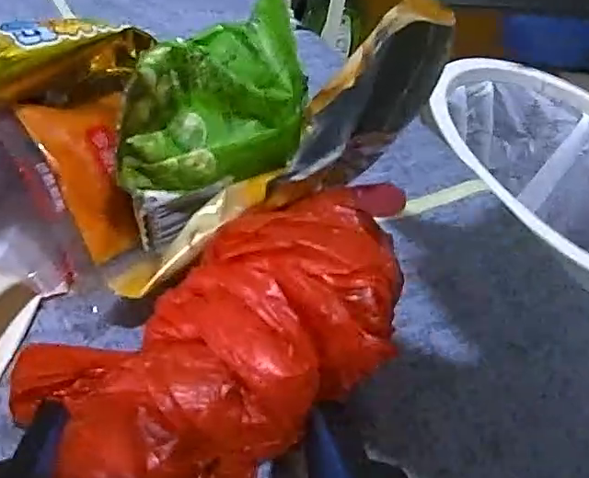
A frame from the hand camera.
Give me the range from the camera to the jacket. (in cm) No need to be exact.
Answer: Jacket not found.
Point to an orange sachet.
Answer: (75, 177)
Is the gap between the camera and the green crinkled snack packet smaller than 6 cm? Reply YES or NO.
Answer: NO.
